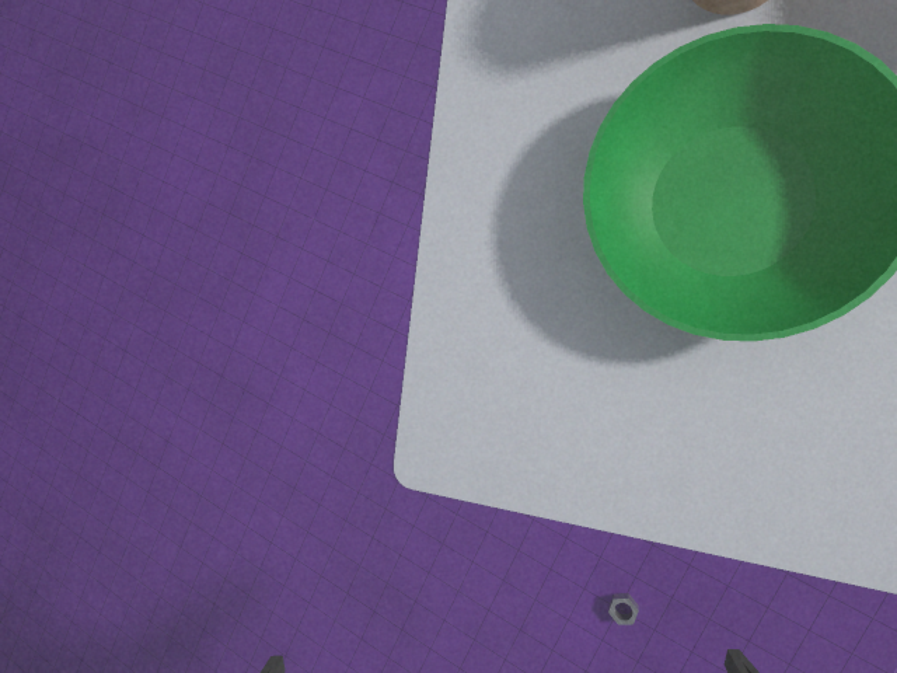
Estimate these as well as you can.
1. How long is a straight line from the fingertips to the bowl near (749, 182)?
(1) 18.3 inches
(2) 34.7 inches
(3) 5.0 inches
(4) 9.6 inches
(4)
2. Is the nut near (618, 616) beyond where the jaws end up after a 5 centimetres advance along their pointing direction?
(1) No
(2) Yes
(2)
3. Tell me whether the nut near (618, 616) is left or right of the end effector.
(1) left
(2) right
(2)
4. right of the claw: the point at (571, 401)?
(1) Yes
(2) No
(1)
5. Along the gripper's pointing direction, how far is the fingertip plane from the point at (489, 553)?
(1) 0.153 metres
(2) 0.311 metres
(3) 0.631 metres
(1)
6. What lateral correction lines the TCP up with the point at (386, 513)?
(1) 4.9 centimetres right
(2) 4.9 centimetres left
(2)
